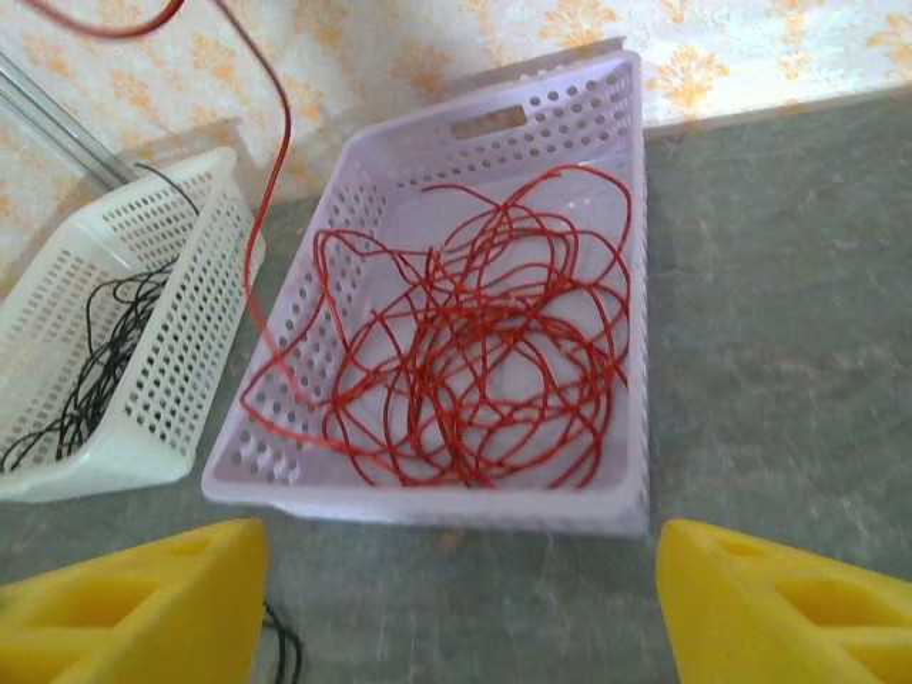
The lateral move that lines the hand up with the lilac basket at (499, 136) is 0.031m to the right.
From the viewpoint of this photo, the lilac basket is 0.468m away.
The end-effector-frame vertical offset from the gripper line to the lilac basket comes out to 0.020m up.
